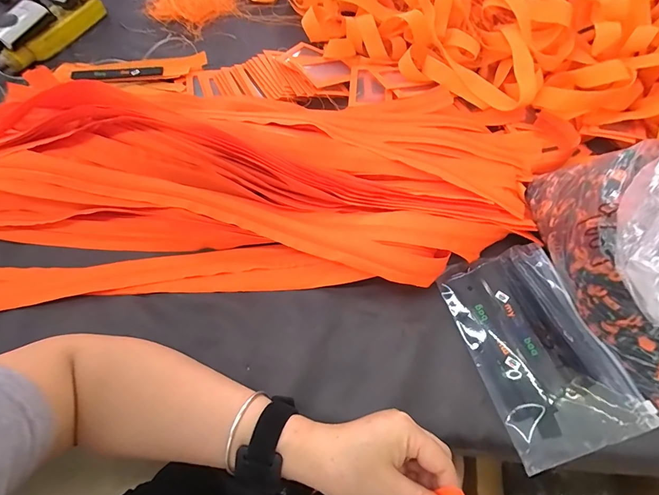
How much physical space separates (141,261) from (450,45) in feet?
1.713

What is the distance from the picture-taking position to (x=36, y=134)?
1.453 feet

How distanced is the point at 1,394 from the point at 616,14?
0.705 m

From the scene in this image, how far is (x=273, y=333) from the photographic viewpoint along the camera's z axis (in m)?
0.367

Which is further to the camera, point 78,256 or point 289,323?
point 78,256

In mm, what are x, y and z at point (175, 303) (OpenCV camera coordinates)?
(-165, 60, 383)

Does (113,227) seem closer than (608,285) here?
No

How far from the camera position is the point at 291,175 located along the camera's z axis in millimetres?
418

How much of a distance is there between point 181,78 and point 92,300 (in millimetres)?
380

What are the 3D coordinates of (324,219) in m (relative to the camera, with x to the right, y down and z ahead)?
(-0.005, -0.032, 0.404)

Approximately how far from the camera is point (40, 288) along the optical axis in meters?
0.379

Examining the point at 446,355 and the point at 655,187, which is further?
the point at 446,355

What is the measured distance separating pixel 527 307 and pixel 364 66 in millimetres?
428

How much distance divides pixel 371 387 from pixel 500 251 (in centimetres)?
21.4

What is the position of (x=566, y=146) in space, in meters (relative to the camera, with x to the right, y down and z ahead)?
(0.307, -0.131, 0.450)

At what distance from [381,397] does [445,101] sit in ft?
1.306

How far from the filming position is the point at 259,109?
492mm

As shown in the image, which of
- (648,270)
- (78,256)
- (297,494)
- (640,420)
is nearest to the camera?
(648,270)

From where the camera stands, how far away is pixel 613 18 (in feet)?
1.419

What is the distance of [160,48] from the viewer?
1.908 feet

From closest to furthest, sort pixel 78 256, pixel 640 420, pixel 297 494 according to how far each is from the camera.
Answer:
pixel 297 494
pixel 640 420
pixel 78 256

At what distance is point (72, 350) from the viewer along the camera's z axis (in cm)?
27.9

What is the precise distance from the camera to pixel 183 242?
16.32 inches
